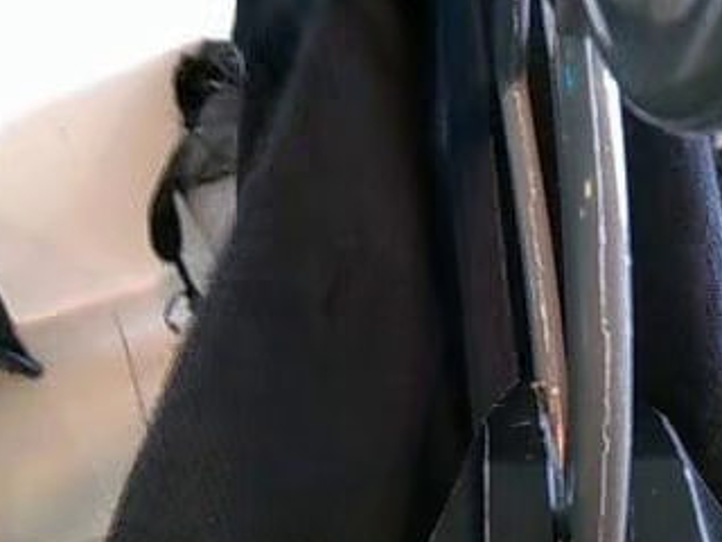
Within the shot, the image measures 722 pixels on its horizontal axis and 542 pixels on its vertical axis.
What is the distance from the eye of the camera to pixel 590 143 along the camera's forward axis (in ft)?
0.220

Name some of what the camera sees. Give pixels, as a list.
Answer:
- grey hanger (592, 303)

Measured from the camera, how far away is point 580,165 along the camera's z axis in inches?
2.67

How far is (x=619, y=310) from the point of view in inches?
2.73

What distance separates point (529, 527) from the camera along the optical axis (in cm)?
7.3

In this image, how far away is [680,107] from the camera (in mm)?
58

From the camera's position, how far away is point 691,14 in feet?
0.179

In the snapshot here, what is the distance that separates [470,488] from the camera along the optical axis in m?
0.079

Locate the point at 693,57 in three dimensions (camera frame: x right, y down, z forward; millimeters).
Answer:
(21, -14, 56)

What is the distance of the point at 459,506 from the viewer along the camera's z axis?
0.255 ft

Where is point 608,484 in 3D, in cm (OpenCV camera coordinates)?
(1.9, 1.7, 7.0)
